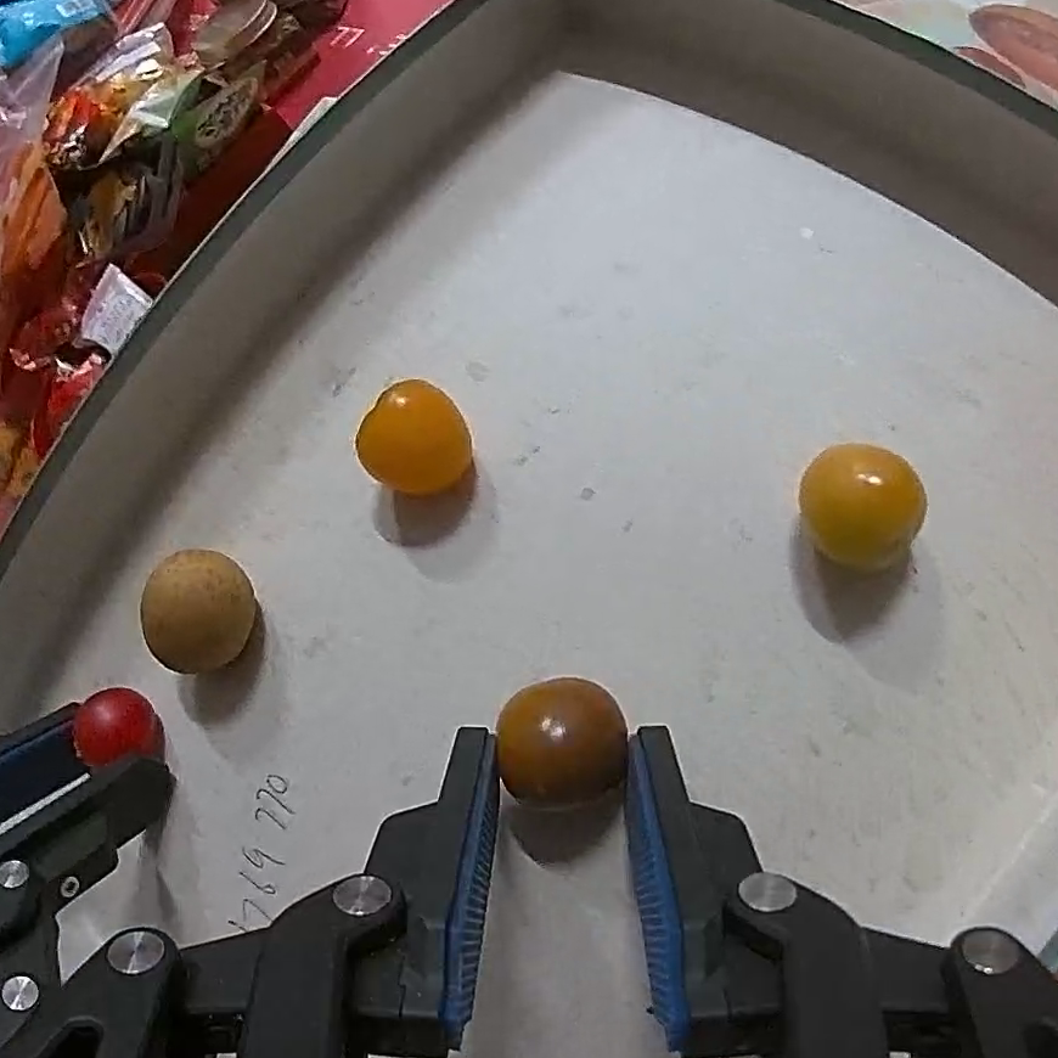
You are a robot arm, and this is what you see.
A crop window is centered on the yellow tomato at 861,487. To re-center it on the orange kumquat, which way should it slide, left or right?
=> Left
From the camera's view, a person staring at the tan longan hears 'look at the orange kumquat'. Which way do they turn, right or left?
=> Right
After mirroring the image left-to-right, would the brown tomato at 560,739 sit to the left or right of the yellow tomato at 861,487?
=> Right
Suppose the picture is drawn on a screen starting at its top row. Which shows up first, the orange kumquat or the brown tomato at 560,739?
=> The orange kumquat
If the photo is rotated 90 degrees clockwise, which ends up farther left: the yellow tomato at 861,487 or the brown tomato at 560,739?
=> The brown tomato
If x increases rightward in the image, is the image x of the tan longan minus the image x of the brown tomato at 560,739 positive or negative?
=> Negative
